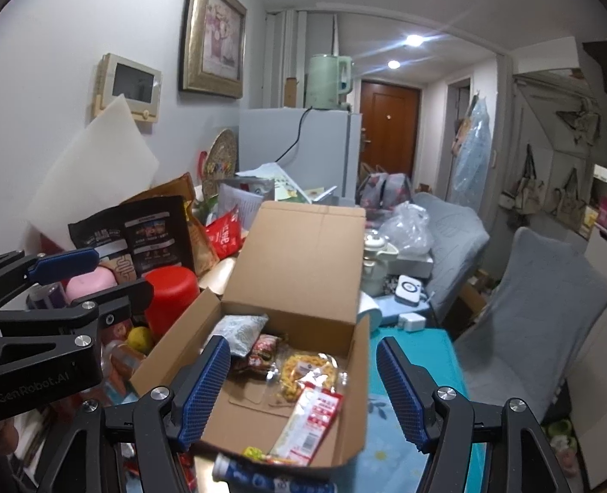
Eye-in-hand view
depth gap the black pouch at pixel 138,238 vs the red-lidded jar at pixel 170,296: 6 cm
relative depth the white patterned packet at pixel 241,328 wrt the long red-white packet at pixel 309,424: 8 cm
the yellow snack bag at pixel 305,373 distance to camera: 37 cm
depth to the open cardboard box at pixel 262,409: 33 cm
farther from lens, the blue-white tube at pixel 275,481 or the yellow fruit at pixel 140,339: The yellow fruit
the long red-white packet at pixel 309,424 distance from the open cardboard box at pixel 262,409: 8 cm
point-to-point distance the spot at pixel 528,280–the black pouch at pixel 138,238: 107 cm
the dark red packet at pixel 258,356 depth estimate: 38 cm
